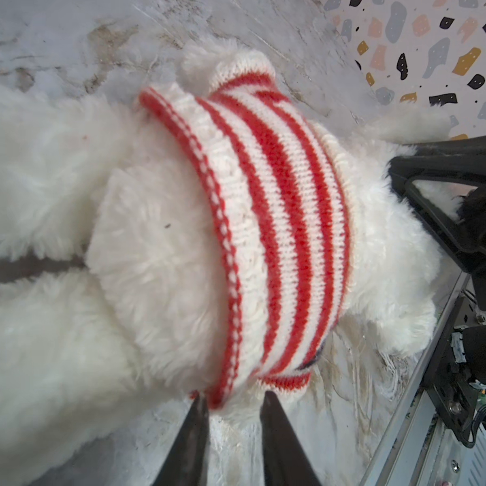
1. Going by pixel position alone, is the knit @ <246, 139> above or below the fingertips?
above
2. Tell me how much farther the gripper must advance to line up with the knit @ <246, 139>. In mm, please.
35mm
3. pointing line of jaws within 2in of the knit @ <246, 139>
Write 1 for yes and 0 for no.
0
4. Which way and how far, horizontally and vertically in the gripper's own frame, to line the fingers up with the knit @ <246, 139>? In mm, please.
right: 5mm, up: 79mm
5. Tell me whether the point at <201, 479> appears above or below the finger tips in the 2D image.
below
